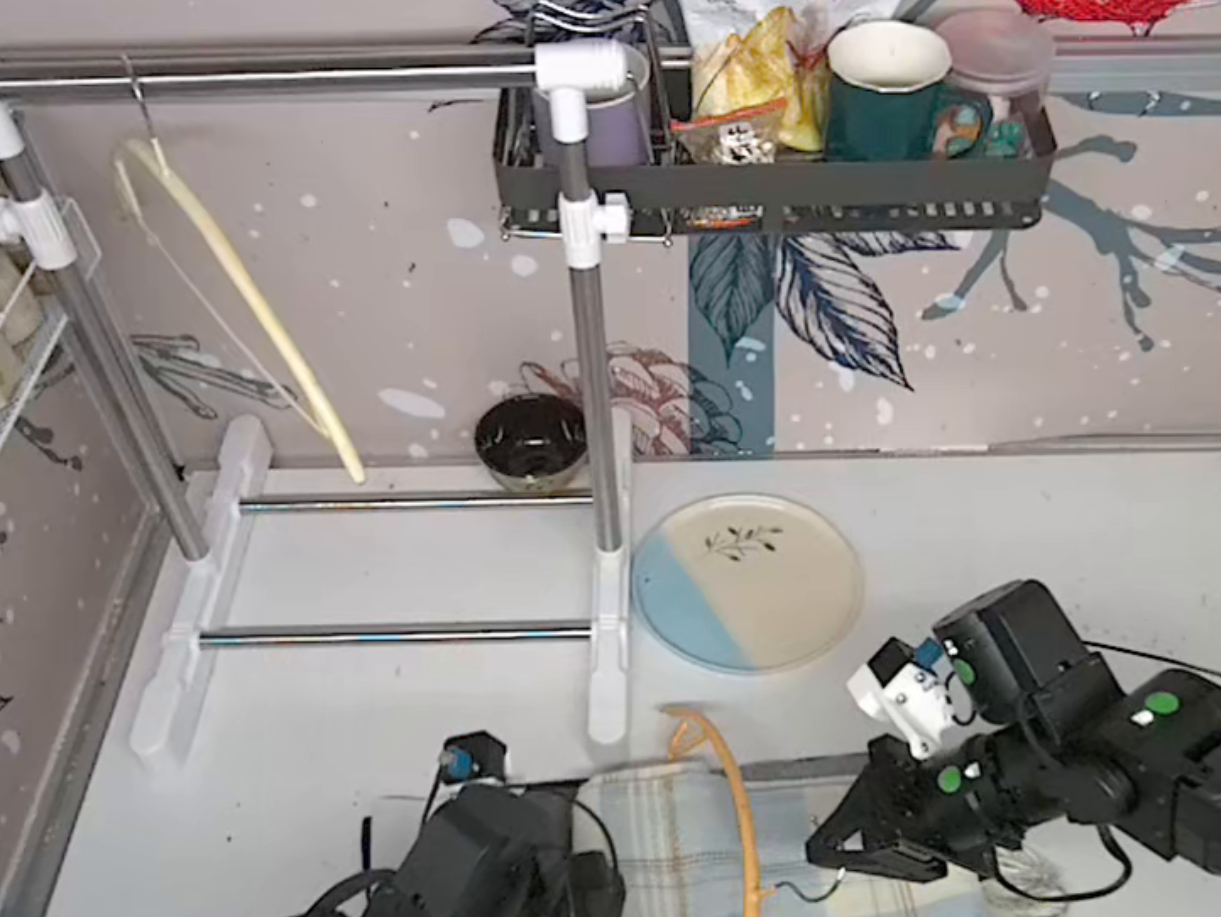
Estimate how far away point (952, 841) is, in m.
0.697
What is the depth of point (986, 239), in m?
1.133
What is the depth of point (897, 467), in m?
1.254
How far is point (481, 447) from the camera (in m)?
1.186
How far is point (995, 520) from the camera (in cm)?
119.9
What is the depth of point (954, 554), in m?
1.179
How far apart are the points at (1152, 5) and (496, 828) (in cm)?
79.9
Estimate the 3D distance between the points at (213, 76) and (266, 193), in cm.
31.8
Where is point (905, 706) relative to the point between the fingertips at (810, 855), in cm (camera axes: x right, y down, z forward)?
5.8, -9.5, -0.9
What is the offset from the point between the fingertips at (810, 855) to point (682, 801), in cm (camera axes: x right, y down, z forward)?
-8.1, -0.5, 14.9
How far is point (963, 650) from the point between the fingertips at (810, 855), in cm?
19.2
